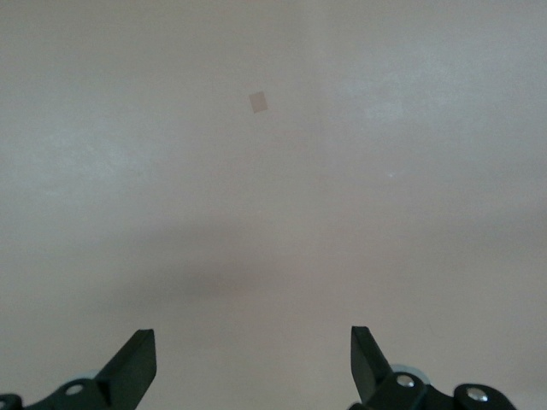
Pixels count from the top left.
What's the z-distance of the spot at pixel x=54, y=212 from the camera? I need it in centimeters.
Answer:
57.8 cm
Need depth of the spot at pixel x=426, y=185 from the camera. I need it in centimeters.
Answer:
54.1 cm
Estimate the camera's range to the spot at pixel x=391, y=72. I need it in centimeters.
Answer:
51.6 cm
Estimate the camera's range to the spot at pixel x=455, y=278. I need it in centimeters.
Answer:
56.4 cm
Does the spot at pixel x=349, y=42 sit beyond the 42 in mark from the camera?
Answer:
no
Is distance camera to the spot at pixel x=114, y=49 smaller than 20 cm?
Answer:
no
